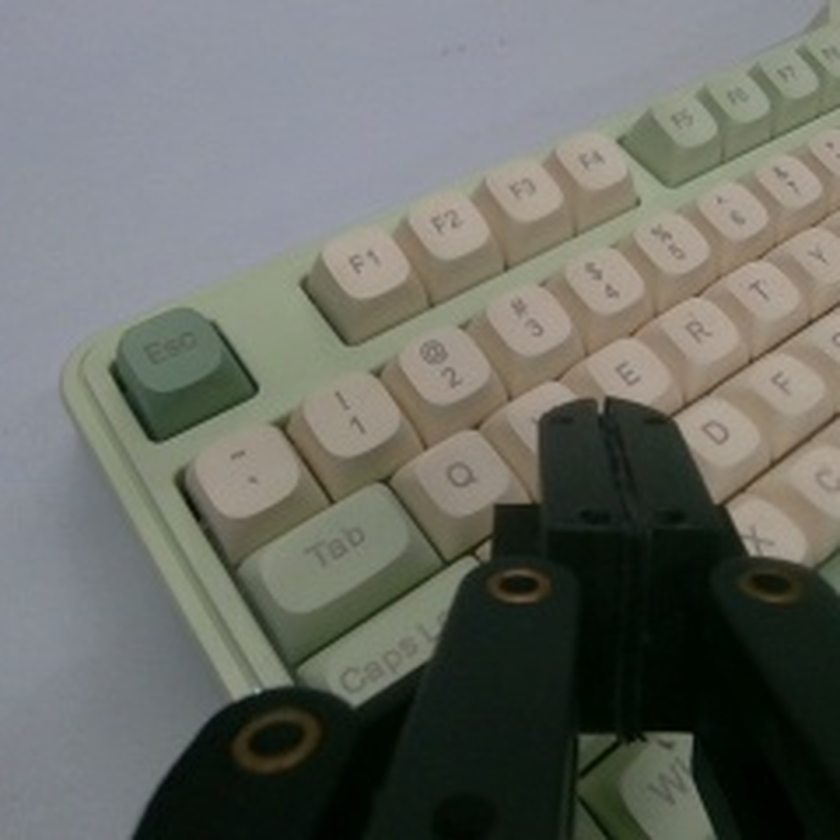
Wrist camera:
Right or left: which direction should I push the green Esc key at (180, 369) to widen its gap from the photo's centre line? left
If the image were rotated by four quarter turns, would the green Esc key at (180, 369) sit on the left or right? left
